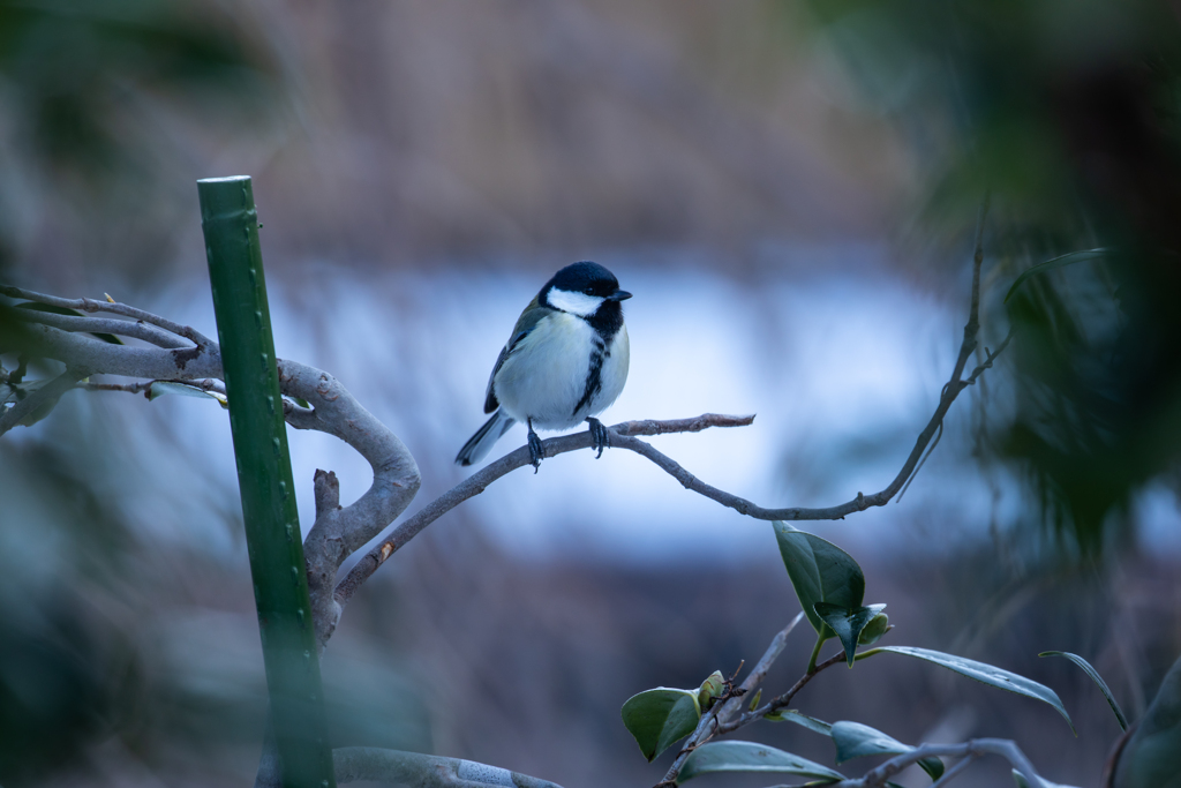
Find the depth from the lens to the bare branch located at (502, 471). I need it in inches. around 24.0 inches
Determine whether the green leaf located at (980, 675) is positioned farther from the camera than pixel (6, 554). yes
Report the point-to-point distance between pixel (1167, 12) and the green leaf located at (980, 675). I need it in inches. around 11.4 inches
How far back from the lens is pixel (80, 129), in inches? around 15.5 inches
